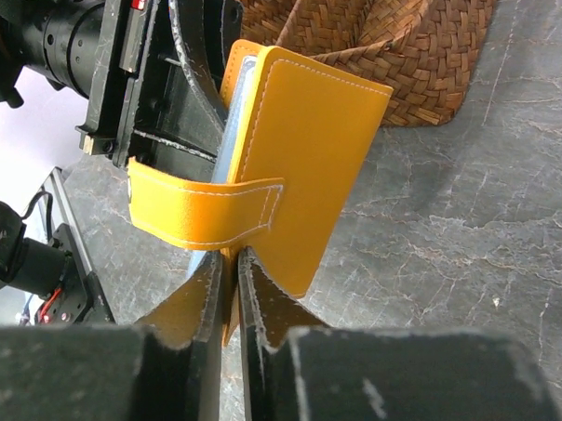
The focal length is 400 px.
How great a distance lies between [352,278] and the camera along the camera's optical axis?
26.7cm

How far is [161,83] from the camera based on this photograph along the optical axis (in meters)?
0.198

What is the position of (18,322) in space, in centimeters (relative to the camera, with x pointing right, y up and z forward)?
(-37.1, -16.0, 52.7)

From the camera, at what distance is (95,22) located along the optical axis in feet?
0.668

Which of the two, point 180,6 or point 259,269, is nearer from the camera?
point 259,269

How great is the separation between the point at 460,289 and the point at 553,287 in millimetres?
40

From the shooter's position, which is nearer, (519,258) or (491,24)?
(519,258)

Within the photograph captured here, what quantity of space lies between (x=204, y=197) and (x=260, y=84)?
3.7 cm

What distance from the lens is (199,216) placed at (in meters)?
0.120

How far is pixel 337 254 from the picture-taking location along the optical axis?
28.2cm

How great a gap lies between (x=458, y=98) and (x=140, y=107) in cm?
20.0

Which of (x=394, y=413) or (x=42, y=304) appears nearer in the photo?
(x=394, y=413)

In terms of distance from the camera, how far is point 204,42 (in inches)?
7.83

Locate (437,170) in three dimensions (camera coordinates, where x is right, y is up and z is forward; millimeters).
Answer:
(98, 25, 267)

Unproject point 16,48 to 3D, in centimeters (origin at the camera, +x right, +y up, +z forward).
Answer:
(-16.3, 10.0, 22.9)

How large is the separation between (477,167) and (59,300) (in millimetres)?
464

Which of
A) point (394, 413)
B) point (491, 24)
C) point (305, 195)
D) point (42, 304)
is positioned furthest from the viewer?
point (42, 304)

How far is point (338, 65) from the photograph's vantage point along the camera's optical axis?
0.259 meters

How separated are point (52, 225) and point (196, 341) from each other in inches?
25.25

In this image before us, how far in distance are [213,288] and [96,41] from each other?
6.64 inches

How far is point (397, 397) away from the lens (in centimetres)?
3.2

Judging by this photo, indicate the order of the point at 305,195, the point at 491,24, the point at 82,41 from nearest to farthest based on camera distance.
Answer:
the point at 305,195, the point at 82,41, the point at 491,24

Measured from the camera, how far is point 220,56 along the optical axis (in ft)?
0.671
